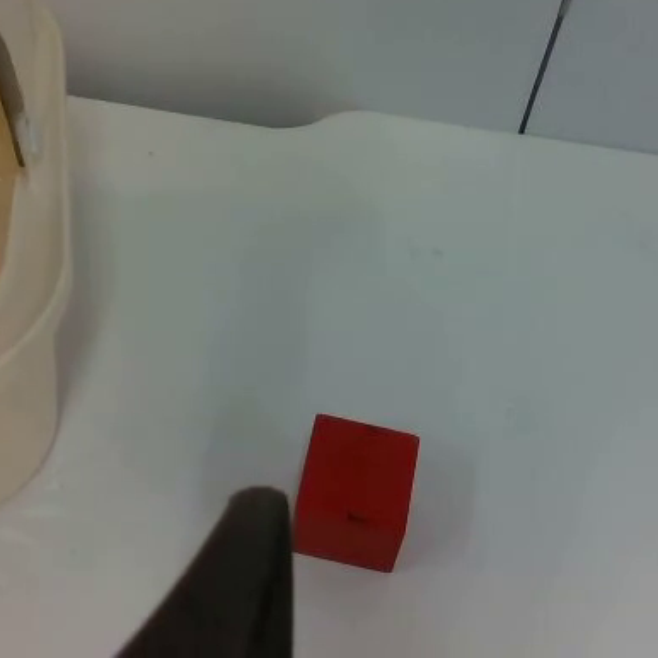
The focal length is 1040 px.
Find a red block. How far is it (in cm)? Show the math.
Pixel: (357, 491)
Endpoints: (340, 561), (370, 424)
Apparent size = √((370 - 340)² + (561 - 424)²) = 140 px
Physical size ≈ 6.6 cm
Depth = focal length · physical size / apparent size = 1040 · 6.6 / 140 = 49.0 cm
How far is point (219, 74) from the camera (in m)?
0.678
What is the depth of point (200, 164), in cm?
64.6
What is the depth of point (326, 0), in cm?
62.0
